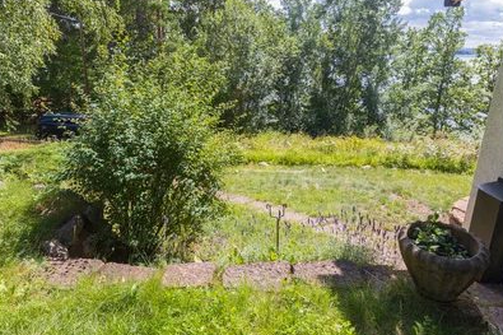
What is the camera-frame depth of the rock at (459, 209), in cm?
381.3
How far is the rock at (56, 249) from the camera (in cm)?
261.3
